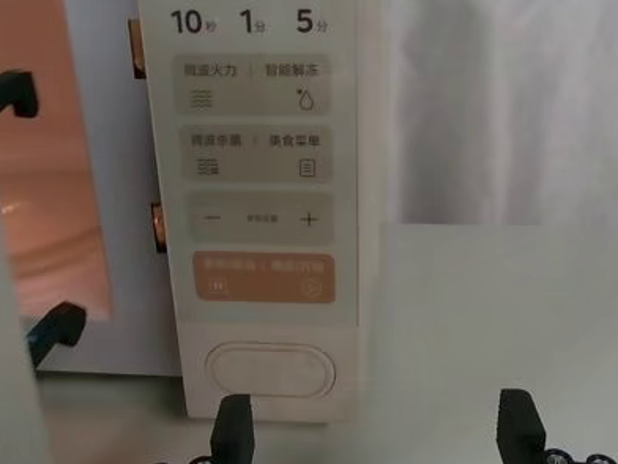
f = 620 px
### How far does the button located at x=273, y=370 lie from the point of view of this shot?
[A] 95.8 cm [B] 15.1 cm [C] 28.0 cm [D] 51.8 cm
[C]

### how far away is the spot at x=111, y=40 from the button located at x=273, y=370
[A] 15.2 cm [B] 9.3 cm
[A]

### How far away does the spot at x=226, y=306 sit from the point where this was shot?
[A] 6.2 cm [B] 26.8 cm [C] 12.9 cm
[B]

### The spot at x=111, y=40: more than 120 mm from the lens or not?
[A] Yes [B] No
[A]

